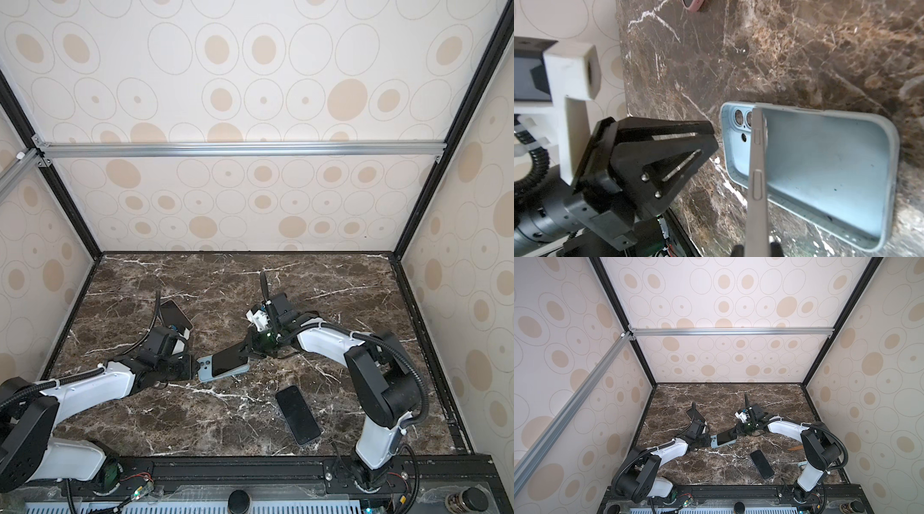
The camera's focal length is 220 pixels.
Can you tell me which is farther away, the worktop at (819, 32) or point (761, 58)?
Point (761, 58).
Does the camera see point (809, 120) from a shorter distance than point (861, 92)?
No.
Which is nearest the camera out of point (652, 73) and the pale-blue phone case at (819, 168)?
The pale-blue phone case at (819, 168).
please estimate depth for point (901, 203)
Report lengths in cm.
10.3 cm.
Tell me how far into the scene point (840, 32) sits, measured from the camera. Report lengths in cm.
11.8 cm.
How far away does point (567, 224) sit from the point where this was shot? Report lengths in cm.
20.1 cm.
